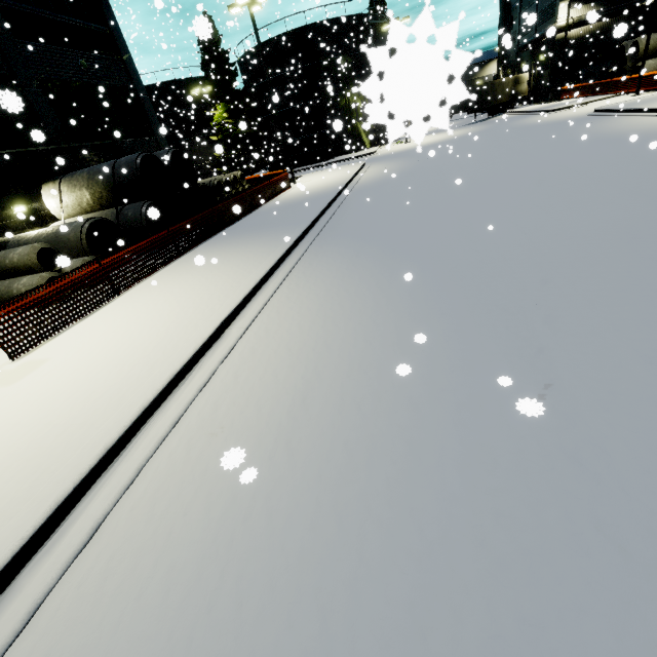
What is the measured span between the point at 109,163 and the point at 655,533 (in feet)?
61.1

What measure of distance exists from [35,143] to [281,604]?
22.1 metres

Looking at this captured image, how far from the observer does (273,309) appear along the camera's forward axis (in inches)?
262

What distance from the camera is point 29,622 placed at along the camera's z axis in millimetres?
2598

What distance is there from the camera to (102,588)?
269 centimetres

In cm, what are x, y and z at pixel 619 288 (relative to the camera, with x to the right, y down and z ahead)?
(409, -56, 462)

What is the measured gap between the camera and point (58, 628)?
251cm

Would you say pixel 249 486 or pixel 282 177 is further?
pixel 282 177

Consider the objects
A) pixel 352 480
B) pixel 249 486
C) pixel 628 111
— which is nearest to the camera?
pixel 352 480

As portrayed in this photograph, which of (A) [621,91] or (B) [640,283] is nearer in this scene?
(B) [640,283]

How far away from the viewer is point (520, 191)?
995cm

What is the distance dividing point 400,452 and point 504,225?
6.84 meters

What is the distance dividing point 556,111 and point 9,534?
130ft

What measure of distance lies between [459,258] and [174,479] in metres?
6.21

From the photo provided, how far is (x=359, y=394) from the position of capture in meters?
3.94

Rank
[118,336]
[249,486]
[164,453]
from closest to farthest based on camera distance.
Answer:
[249,486] → [164,453] → [118,336]

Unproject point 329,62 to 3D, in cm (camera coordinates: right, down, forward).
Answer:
(5, -2777, 3425)

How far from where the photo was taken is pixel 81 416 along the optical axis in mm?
4414

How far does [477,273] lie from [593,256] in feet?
6.06

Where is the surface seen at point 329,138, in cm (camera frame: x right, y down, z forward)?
(6, -2183, 3766)

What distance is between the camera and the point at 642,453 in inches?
104

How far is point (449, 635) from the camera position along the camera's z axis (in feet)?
6.53
